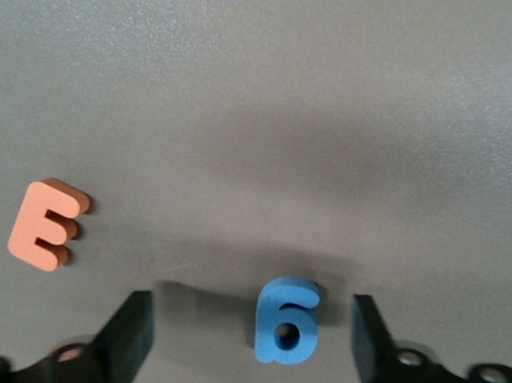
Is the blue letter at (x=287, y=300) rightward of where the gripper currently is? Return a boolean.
True

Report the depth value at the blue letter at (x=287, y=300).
15 cm.

